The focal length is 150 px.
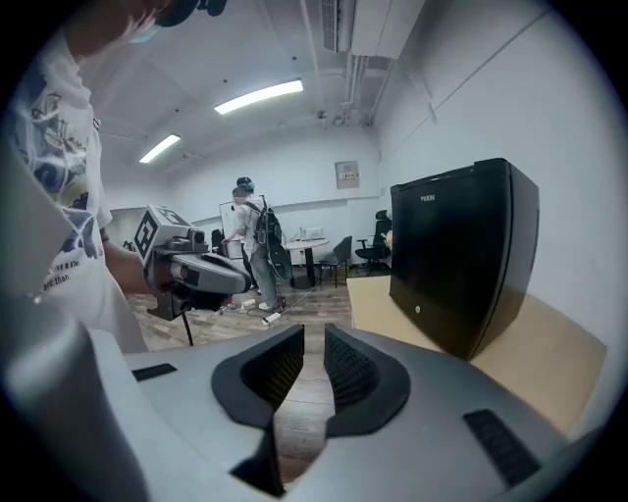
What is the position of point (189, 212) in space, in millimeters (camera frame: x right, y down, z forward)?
(-3570, -1144, 3398)

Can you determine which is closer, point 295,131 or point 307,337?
point 307,337

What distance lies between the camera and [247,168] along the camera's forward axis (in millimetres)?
2967

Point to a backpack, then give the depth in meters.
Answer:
[267,225], 1.631 meters

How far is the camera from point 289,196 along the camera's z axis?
3.038 m

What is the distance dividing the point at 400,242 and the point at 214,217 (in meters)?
4.169

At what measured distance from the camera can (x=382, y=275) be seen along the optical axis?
2.574 meters

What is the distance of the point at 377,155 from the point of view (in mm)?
2619

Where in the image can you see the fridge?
[460,256]

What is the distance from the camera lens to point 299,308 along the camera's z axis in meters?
1.894

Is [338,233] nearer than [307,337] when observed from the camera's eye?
No

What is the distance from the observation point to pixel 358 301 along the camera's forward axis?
2.144 feet

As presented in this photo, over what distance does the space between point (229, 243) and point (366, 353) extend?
3953mm

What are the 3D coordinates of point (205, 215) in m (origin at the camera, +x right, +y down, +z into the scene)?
(-2.925, -0.992, 3.357)

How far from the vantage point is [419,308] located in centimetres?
40.6

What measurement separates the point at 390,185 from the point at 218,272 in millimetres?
2827

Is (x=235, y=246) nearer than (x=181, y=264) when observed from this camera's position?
No

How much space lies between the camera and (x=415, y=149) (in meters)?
1.374

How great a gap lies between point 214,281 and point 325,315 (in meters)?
1.730
